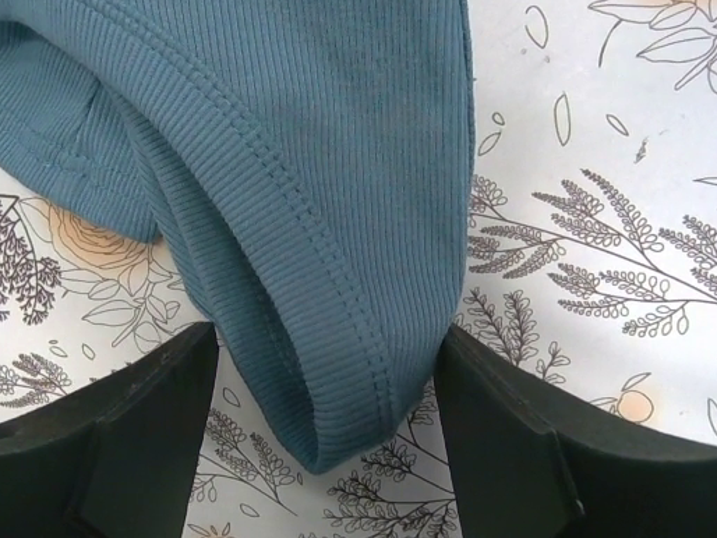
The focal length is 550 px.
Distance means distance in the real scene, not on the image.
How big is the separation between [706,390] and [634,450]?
104 millimetres

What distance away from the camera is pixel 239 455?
166 millimetres

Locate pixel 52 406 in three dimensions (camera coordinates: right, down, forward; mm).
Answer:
(-50, 22, 86)

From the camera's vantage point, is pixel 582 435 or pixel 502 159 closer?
pixel 582 435

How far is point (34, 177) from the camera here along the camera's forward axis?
15.2 cm

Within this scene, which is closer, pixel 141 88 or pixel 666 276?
pixel 141 88

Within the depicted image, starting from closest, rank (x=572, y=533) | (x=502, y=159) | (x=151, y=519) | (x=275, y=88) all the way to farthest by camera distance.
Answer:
1. (x=572, y=533)
2. (x=151, y=519)
3. (x=275, y=88)
4. (x=502, y=159)

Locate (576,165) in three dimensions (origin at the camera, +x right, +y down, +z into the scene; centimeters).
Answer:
(5.7, -2.7, 14.6)

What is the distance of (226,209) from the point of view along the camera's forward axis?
11.9 cm

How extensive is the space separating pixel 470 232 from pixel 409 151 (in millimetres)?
37

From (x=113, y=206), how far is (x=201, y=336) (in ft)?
0.162

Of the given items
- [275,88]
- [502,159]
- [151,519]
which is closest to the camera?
[151,519]

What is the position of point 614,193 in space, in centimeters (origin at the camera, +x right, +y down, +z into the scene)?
(6.7, -2.0, 14.6)

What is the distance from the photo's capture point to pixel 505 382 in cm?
10.1

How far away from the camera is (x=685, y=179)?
0.144 m

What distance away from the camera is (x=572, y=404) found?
0.297 ft

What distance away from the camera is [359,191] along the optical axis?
122 mm

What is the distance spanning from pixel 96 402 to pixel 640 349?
5.32 inches

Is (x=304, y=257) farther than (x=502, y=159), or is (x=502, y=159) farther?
(x=502, y=159)

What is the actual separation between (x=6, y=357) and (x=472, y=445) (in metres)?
0.148

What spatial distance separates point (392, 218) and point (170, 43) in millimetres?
61

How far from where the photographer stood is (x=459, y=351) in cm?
12.3

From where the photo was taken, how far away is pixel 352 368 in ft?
0.404
